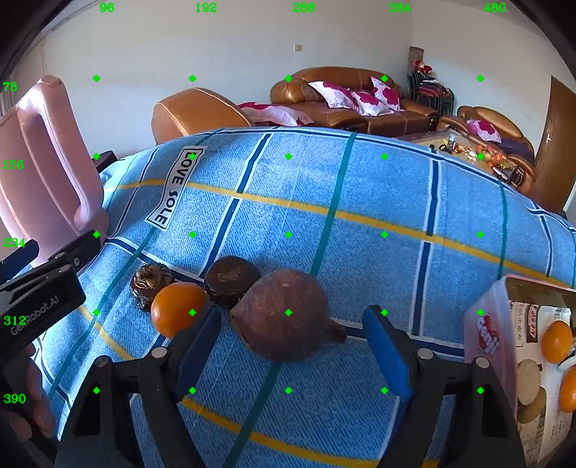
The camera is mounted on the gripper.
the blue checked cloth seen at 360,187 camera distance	6.3 in.
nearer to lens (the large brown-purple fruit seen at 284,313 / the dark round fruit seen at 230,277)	The large brown-purple fruit.
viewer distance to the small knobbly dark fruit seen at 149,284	5.2 in.
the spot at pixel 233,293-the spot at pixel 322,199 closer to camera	The spot at pixel 233,293.
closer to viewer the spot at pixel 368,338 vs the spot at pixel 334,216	The spot at pixel 368,338.
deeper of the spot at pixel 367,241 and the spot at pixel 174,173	The spot at pixel 174,173.
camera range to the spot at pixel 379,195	6.2 in.
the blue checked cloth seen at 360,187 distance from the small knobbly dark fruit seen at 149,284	6.7 in.
